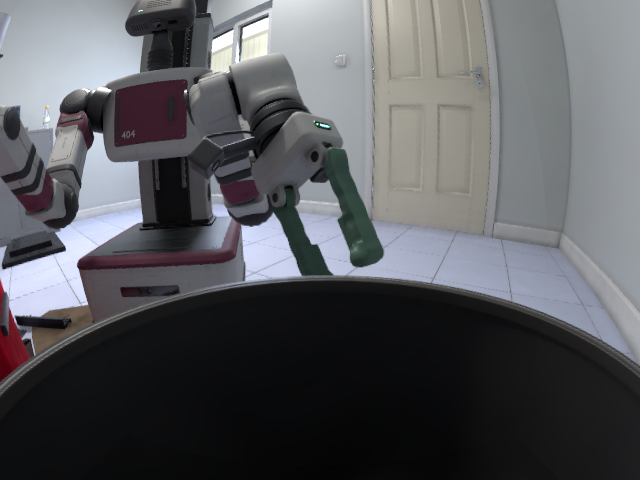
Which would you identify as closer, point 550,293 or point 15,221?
point 550,293

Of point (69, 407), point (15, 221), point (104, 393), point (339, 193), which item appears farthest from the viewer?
point (15, 221)

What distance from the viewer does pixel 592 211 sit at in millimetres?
893

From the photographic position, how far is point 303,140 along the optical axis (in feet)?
0.708

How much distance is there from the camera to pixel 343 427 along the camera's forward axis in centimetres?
19.1

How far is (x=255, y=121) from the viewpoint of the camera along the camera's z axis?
0.245 m

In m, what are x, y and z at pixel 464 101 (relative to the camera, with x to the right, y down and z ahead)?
(0.897, -0.860, 1.490)

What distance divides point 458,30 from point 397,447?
6.868 ft

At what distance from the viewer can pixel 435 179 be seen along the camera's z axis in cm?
172.1

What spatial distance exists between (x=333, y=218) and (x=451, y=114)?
3.618 ft

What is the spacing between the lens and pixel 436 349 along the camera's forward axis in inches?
5.93

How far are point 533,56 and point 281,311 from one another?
2.019 m

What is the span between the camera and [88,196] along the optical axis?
7.535ft

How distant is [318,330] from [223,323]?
5.6 cm

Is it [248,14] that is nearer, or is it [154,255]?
[154,255]

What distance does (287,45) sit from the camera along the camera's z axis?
6.672 ft

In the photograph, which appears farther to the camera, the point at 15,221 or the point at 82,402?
the point at 15,221

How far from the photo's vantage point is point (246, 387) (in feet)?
0.540

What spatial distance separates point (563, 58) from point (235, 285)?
6.867 ft

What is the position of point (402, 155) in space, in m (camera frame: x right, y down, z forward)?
(0.548, -0.561, 1.804)

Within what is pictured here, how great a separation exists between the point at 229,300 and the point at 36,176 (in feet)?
1.292

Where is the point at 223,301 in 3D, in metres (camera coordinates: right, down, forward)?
(-0.051, 0.032, 0.144)

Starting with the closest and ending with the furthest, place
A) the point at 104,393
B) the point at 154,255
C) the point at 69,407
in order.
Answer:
the point at 69,407 < the point at 104,393 < the point at 154,255
